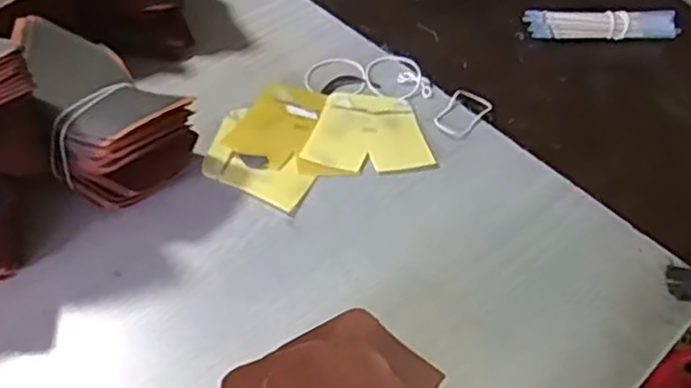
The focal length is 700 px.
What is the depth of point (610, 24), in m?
0.633
